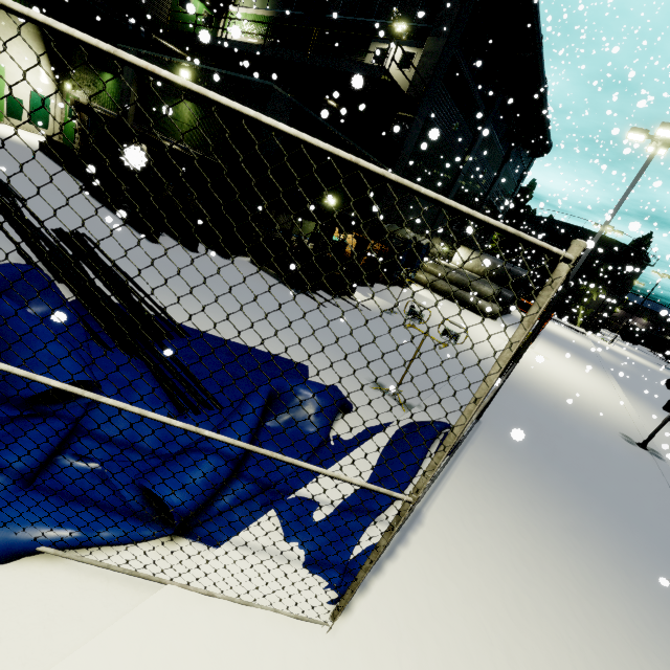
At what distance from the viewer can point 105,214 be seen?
10.1 meters

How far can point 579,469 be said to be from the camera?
22.0 feet

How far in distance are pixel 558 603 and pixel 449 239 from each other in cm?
2690

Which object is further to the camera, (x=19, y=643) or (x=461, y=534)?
(x=461, y=534)

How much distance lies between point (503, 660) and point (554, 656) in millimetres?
610

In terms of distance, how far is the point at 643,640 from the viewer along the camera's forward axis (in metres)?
3.59

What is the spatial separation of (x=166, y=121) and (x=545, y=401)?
16.4m

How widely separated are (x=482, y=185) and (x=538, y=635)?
29317mm

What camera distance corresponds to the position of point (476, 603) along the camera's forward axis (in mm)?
3197

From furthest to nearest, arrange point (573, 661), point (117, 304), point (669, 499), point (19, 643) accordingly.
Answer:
point (669, 499) > point (117, 304) > point (573, 661) > point (19, 643)

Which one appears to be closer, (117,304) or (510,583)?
(510,583)

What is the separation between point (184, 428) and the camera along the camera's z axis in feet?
6.19

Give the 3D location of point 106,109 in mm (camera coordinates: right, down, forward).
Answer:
(-10461, -10317, 15320)

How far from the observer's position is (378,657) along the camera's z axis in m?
2.49

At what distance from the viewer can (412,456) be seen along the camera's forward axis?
14.8 ft

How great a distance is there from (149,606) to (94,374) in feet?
8.67

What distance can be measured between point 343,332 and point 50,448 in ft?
22.1

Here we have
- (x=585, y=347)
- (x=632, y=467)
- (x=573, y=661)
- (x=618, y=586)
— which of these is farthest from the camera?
(x=585, y=347)

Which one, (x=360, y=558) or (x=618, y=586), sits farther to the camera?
(x=618, y=586)

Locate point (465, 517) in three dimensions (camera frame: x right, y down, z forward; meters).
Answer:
(1.63, 2.28, 4.19)

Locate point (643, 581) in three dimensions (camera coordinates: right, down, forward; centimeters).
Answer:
(407, 325, 442)

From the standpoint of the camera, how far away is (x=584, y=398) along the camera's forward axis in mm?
12117

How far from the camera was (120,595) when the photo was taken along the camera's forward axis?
2357 millimetres
